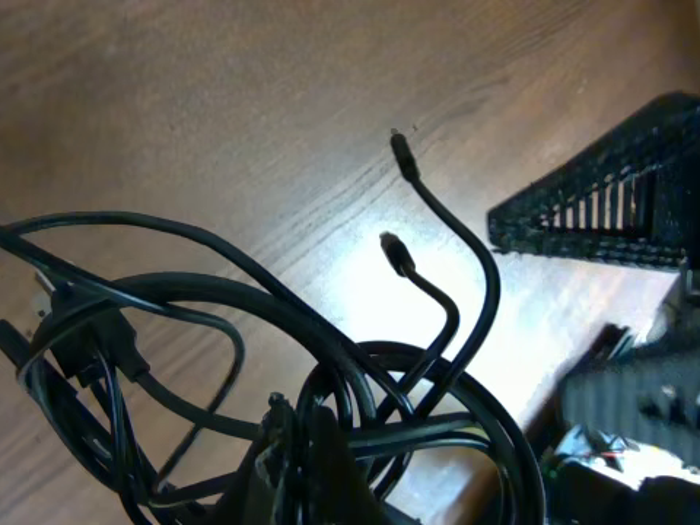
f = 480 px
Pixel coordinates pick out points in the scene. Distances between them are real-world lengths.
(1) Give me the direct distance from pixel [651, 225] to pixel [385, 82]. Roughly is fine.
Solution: It's about 23 cm.
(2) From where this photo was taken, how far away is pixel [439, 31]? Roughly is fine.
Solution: Depth: 38 cm.
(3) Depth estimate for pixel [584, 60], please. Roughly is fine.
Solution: Its depth is about 50 cm.
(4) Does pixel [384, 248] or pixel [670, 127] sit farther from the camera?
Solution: Pixel [384, 248] is the more distant one.
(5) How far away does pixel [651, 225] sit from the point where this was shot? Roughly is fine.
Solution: Its depth is about 19 cm.
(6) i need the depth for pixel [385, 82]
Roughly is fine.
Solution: 36 cm from the camera.
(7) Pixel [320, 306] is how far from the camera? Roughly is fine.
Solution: Depth: 34 cm.
